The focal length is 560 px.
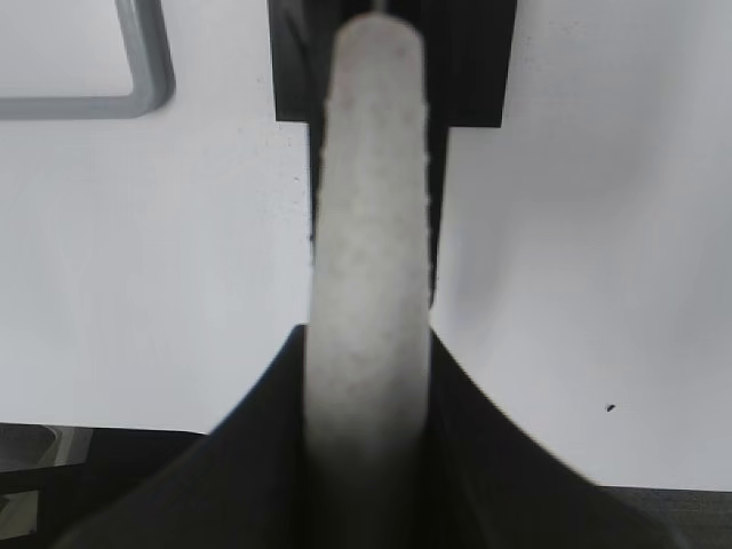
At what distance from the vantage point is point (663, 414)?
261mm

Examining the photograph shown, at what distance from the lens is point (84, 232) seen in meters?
0.23

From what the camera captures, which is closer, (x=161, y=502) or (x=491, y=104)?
(x=161, y=502)

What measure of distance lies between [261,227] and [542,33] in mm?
122

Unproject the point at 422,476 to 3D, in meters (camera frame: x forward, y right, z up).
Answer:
(0.085, 0.008, -0.034)

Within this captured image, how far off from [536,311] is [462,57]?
0.11 m

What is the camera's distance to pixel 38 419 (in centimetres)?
28.5

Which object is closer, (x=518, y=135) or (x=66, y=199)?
(x=518, y=135)

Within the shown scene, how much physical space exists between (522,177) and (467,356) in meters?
0.09

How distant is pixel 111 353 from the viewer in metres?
0.26

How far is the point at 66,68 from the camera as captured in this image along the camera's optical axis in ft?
0.62

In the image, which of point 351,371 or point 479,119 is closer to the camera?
point 351,371

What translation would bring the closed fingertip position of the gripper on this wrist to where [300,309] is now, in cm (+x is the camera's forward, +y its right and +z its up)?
(12.1, -2.8, 0.1)

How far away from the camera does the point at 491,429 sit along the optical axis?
0.08 m

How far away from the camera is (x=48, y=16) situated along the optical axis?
181 millimetres

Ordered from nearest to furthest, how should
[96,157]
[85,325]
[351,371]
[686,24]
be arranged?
[351,371] < [686,24] < [96,157] < [85,325]

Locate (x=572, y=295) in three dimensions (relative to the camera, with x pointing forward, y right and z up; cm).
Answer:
(23.1, 8.4, -1.7)

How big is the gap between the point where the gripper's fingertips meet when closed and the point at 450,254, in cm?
11.1

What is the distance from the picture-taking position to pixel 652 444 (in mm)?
272

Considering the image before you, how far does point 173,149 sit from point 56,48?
0.156ft

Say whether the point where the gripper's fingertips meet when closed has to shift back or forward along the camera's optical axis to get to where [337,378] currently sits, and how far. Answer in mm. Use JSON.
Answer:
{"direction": "back", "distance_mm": 38}

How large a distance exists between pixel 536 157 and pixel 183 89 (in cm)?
12.7

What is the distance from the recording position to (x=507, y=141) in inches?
7.86

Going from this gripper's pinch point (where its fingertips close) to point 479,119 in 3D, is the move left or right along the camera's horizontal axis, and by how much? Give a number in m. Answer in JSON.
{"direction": "right", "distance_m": 0.039}

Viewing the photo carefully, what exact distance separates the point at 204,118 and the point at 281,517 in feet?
0.54

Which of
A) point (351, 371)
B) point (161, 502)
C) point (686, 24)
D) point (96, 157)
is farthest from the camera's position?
point (96, 157)

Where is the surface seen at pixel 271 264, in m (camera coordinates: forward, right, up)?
(0.231, -0.040, -0.005)
